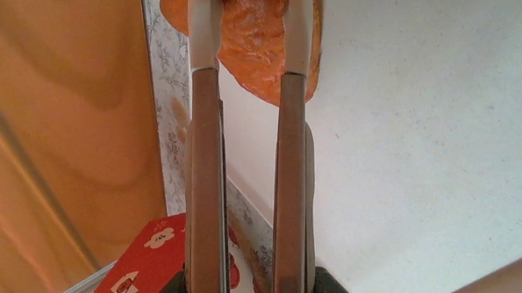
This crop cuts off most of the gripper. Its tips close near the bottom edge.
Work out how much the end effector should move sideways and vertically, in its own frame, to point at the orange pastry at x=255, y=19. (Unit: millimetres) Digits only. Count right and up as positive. 3, 65
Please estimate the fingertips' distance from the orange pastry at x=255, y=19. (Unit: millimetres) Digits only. 97
